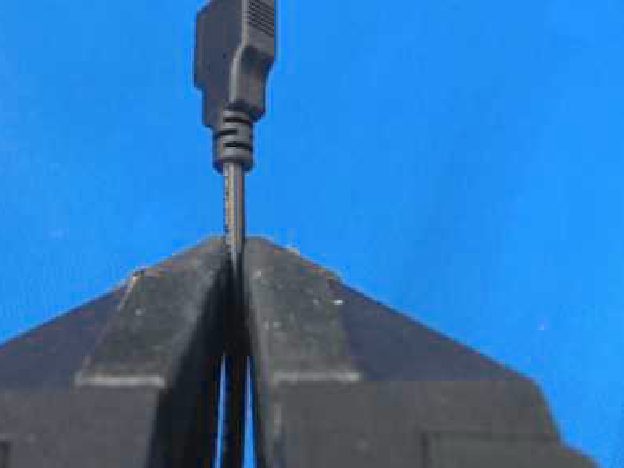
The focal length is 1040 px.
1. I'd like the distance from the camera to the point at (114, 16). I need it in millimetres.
About 282mm.
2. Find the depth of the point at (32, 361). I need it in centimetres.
About 10.0cm.
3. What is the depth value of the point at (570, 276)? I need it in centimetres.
About 27.4cm.
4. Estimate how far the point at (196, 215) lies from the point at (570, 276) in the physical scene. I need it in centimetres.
About 9.8cm.
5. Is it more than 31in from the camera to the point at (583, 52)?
No.
